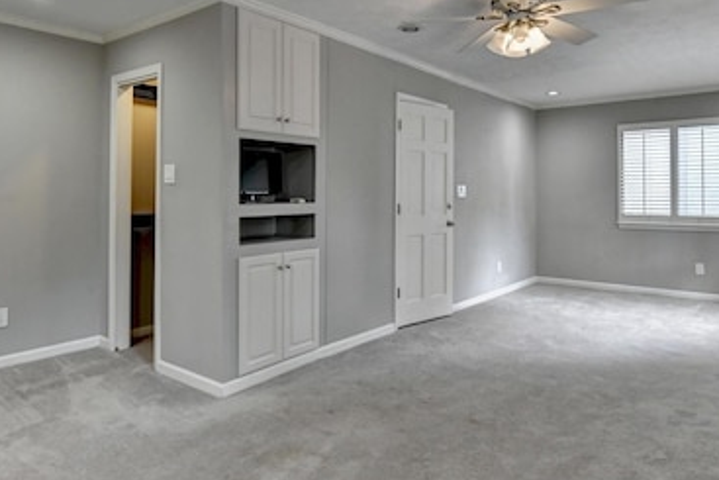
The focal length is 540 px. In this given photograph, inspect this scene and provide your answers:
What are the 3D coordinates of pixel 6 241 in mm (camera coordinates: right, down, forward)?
(-2515, 0, 3832)

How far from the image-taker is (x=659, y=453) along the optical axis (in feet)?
8.95

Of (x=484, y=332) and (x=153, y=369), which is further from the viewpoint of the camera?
(x=484, y=332)

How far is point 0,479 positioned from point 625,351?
4.13 m

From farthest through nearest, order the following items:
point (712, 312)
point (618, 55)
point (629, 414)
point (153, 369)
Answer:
point (712, 312)
point (618, 55)
point (153, 369)
point (629, 414)

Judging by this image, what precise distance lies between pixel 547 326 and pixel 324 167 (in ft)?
8.76

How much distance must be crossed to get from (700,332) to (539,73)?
9.17ft

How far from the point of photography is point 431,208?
5240 millimetres

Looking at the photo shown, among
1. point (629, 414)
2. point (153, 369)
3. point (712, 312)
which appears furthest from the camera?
point (712, 312)

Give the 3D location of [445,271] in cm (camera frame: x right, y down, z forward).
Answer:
(86, 29, 547)

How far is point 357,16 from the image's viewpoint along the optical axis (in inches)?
145

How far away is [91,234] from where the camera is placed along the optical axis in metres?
4.30

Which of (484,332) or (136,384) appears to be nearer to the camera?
(136,384)

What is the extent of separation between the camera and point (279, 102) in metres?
3.63

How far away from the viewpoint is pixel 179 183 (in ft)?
11.9

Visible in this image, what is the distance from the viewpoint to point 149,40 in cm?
380

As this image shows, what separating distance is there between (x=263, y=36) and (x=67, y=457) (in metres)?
2.63

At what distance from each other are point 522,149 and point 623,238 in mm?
1649

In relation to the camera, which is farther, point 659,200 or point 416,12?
point 659,200

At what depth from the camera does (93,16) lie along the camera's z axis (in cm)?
367

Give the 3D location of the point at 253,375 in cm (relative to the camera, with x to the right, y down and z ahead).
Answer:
(-69, 86, 360)

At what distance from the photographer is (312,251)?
397cm

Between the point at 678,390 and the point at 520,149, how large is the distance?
3981 millimetres
